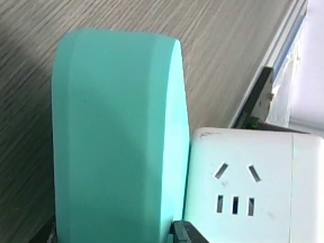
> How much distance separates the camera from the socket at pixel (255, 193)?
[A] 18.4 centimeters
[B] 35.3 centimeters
A
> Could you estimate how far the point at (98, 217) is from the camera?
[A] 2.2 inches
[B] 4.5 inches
B
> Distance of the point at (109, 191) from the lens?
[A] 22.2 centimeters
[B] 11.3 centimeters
B
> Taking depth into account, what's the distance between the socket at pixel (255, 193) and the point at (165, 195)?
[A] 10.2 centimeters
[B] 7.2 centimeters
B
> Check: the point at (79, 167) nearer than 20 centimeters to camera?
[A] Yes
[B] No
A
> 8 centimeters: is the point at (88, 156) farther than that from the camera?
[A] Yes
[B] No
A
